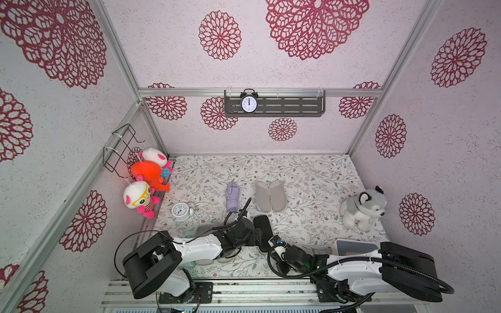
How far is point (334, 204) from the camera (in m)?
1.015
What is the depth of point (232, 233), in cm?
68.3
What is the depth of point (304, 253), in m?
0.649
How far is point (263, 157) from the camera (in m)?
1.234
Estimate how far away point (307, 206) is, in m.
1.010
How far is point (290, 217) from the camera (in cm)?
96.9
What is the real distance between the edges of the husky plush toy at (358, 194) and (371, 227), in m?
0.204
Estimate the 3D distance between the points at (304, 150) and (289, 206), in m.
0.452
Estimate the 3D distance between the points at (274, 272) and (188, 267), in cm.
36.8
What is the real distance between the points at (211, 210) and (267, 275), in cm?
40.5
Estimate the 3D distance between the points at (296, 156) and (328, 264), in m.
0.751
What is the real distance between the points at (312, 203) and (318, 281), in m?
0.455
